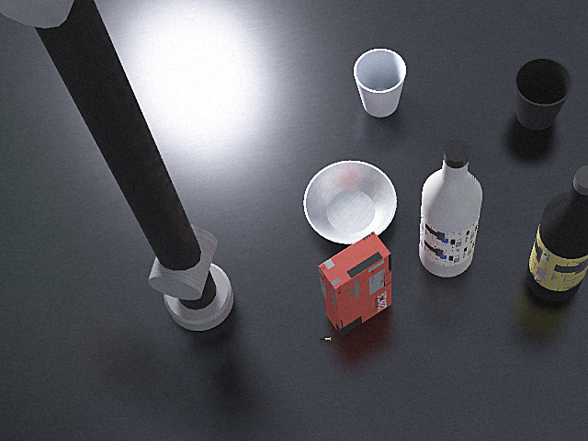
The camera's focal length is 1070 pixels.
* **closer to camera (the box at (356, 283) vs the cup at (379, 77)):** The box
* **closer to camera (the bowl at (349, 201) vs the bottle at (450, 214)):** The bottle
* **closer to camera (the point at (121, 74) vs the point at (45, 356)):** The point at (121, 74)
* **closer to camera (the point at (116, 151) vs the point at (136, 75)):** The point at (116, 151)
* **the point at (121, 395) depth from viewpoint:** 1.48 m
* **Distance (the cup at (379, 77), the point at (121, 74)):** 0.70 m
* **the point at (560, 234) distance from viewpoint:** 1.31 m
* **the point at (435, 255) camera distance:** 1.46 m
